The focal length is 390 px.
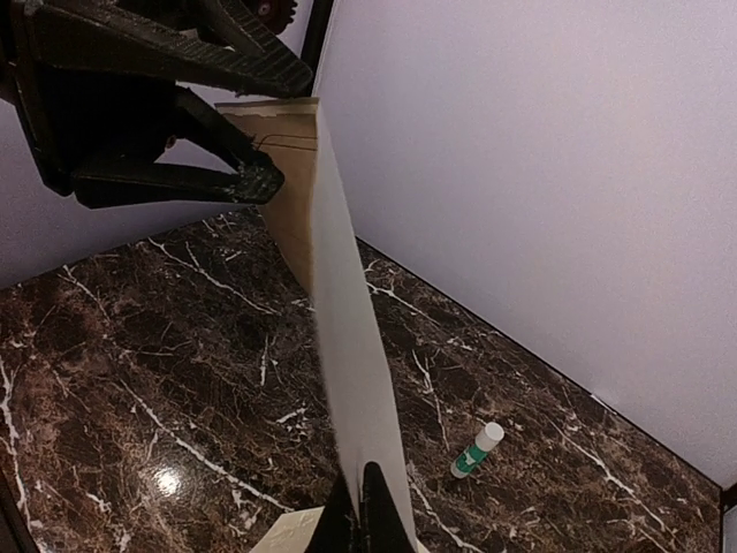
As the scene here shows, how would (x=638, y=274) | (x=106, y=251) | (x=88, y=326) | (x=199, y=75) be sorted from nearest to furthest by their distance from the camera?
(x=199, y=75) → (x=88, y=326) → (x=638, y=274) → (x=106, y=251)

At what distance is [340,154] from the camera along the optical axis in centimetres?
79.3

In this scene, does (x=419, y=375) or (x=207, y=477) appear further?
(x=419, y=375)

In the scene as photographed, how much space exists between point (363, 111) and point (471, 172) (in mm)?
252

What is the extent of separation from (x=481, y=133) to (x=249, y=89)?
59.1 centimetres

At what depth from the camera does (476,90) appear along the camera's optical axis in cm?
58.2

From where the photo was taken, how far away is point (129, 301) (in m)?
0.499

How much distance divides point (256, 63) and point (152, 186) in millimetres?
60

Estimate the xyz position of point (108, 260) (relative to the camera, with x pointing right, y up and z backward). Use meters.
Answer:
(-0.404, 0.027, -0.553)

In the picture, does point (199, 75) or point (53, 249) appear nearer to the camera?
point (199, 75)

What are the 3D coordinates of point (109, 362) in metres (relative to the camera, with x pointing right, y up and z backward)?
(-0.304, -0.104, -0.412)

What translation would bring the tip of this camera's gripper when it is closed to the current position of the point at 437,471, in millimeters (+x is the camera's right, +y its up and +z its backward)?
(92, -174, -322)

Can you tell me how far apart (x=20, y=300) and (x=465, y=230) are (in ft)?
2.408

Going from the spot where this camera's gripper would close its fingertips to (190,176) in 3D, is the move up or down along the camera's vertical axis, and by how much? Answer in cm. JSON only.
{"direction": "up", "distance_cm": 8.7}

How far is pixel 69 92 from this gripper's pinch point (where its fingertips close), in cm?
14.9

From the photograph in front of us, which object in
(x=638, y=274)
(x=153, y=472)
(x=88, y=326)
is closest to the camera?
(x=153, y=472)

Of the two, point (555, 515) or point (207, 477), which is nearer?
point (207, 477)

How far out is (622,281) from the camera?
0.527 m

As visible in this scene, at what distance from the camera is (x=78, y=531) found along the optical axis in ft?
0.815

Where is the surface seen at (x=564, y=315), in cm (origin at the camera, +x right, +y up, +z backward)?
(34.9, -6.4, -60.3)

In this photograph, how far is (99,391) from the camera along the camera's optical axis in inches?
14.84

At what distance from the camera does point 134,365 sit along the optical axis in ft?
1.379

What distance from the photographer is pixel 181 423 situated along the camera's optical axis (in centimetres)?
38.4

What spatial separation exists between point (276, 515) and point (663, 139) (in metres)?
0.680

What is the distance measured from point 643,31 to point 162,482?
0.820 meters

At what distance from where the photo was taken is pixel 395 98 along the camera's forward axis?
67.6 cm

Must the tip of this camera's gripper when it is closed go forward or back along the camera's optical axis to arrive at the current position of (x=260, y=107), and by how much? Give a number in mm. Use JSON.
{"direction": "forward", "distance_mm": 43}
